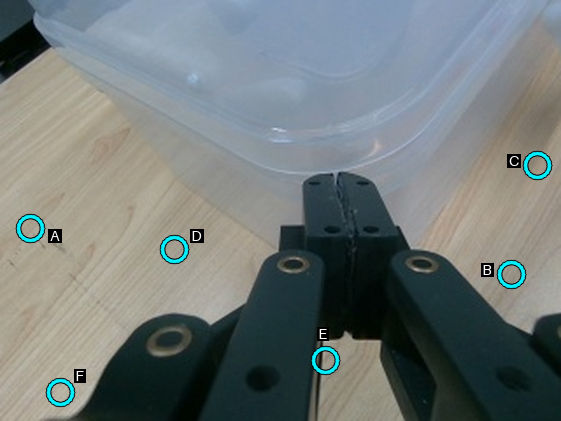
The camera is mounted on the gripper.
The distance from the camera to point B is 17.4cm.
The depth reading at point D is 22.9cm.
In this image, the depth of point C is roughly 19.9cm.
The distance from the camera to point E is 17.5cm.
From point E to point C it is 15.5cm.
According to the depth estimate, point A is 26.8cm from the camera.
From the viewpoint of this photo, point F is 20.1cm away.
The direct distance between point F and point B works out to 23.2cm.
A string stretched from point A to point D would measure 11.3cm.
